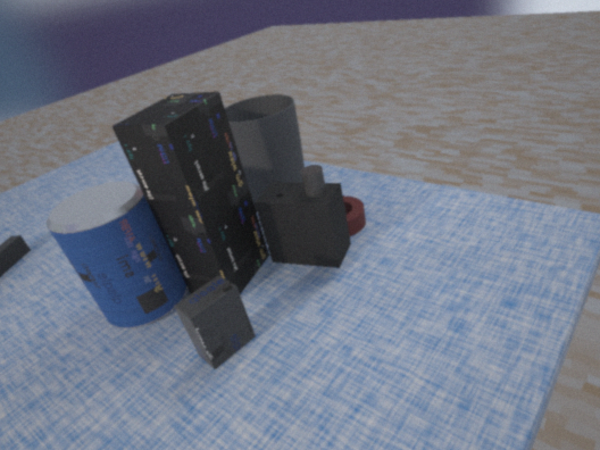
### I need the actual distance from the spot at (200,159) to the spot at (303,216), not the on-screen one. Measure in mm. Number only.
99

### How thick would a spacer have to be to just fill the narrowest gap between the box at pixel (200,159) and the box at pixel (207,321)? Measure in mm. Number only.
30

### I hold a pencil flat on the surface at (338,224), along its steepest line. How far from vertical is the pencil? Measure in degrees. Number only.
0

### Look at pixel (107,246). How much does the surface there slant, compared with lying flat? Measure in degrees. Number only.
90

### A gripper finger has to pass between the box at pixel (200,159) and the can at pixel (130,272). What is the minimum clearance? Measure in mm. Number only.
4

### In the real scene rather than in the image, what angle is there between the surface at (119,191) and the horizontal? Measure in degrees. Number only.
0

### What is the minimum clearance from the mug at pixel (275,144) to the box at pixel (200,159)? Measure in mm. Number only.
72

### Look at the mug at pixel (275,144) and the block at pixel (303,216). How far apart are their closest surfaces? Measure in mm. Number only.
60

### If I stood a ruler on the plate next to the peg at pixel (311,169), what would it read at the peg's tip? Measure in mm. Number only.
22

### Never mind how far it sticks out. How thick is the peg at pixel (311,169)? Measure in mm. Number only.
19

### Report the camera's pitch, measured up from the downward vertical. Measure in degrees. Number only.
58

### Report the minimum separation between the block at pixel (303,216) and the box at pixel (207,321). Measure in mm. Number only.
83

